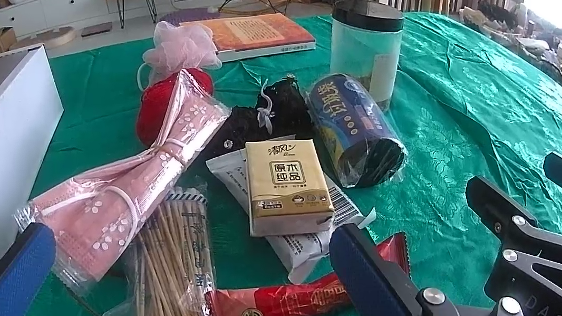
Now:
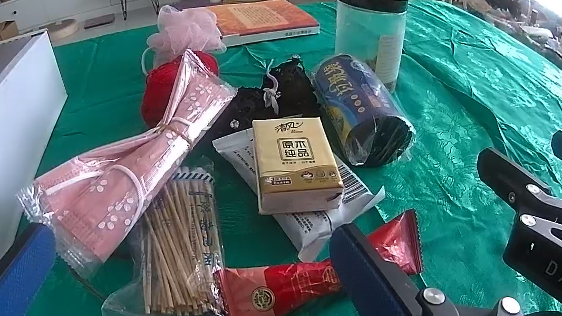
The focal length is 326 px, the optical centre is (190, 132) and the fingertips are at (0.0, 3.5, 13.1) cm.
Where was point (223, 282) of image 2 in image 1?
[214, 303]
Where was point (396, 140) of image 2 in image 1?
[388, 160]
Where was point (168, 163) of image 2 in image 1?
[161, 184]
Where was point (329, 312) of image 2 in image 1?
out of view
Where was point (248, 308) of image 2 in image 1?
out of view
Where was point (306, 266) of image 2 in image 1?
[295, 288]
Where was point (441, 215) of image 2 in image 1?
[431, 235]
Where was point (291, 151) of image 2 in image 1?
[283, 174]
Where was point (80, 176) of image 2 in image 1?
[76, 197]
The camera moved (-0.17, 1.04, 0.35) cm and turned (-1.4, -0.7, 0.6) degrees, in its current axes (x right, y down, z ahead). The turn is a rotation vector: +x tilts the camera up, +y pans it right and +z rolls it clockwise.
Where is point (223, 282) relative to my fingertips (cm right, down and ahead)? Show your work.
In image 1: (214, 303)
Lens distortion: too large to triangulate
Estimated depth ≈ 17.7 cm
Right of the camera ≈ 1.9 cm
Down from the camera ≈ 8.8 cm
Offset = (right, down, depth) - fingertips = (1.9, 8.8, 17.7) - (0.0, 3.5, 13.1) = (1.9, 5.3, 4.6) cm
Between the fingers? no
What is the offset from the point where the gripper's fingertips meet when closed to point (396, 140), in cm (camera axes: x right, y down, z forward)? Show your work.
In image 1: (388, 160)
Lens distortion: too large to triangulate
Estimated depth ≈ 22.8 cm
Right of the camera ≈ 16.7 cm
Down from the camera ≈ 0.6 cm
Offset = (right, down, depth) - fingertips = (16.7, 0.6, 22.8) - (0.0, 3.5, 13.1) = (16.7, -2.9, 9.7) cm
Between the fingers? no
